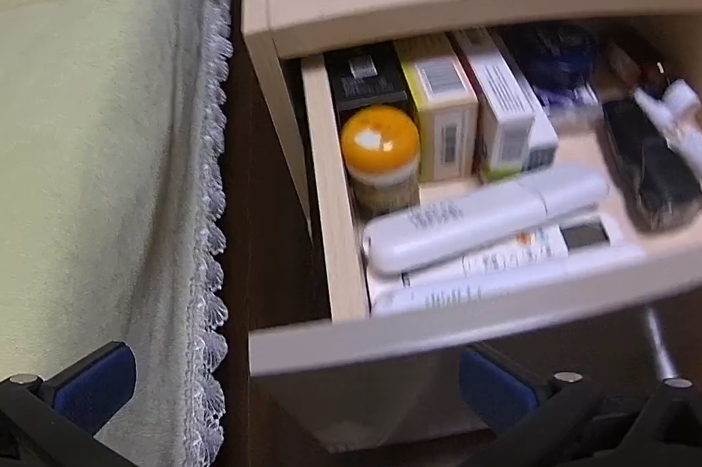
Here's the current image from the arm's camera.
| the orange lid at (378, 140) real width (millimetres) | 43 |
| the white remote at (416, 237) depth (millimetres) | 274 |
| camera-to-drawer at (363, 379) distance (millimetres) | 161 |
